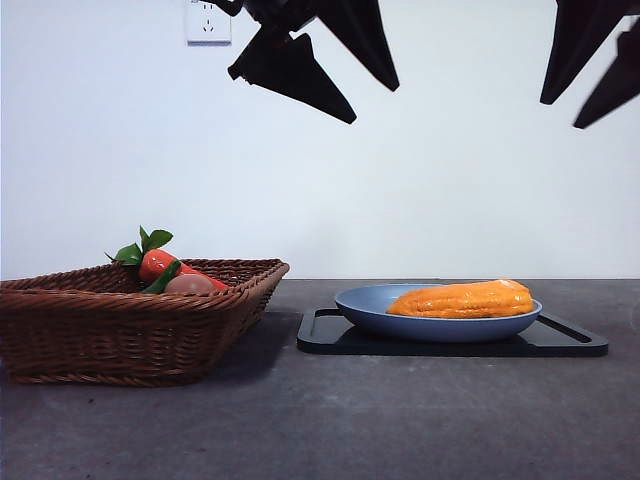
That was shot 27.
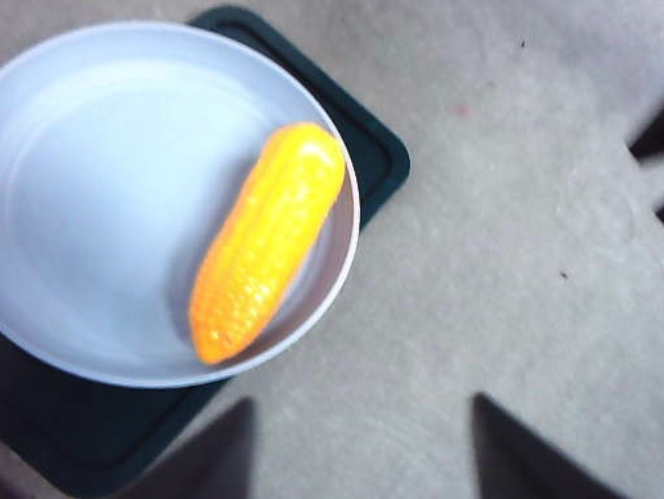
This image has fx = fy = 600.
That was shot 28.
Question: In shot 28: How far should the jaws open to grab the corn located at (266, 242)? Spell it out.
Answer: four centimetres

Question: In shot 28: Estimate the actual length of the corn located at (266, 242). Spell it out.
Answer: thirteen centimetres

